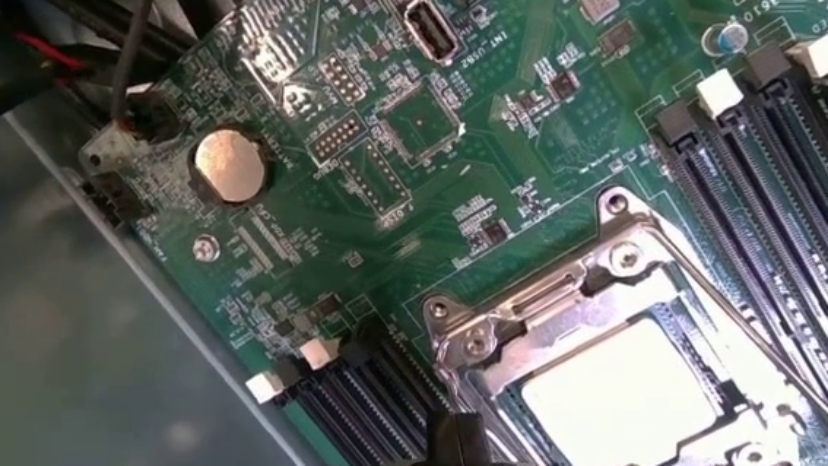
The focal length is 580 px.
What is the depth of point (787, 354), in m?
0.15
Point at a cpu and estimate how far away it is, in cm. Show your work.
Position in the image: (619, 398)
Edge pixels: (560, 448), (682, 357)
Span in the image = sqrt((682 - 560)^2 + (448 - 357)^2) = 152 px
Actual span: about 4.2 cm
Distance from the camera = focal length * actual span / span in the image = 580 * 4.2 / 152 = 16.0 cm
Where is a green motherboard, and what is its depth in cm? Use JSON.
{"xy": [381, 129], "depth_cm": 15.2}
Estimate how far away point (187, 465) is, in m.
0.19
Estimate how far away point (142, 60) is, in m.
0.16
